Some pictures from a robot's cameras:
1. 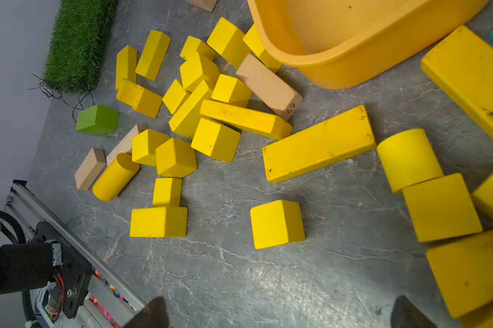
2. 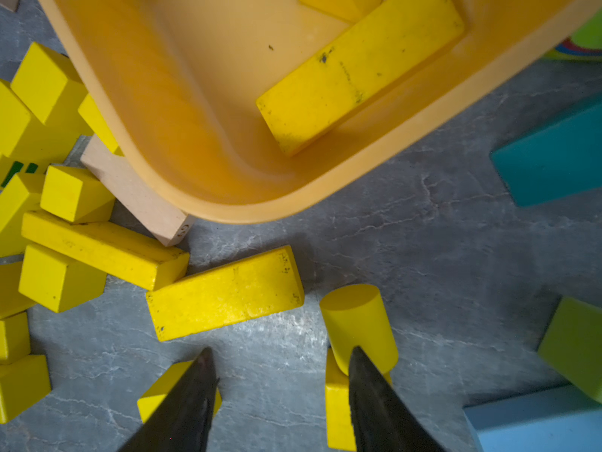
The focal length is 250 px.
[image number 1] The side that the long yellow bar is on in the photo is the right.
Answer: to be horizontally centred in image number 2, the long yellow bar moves right.
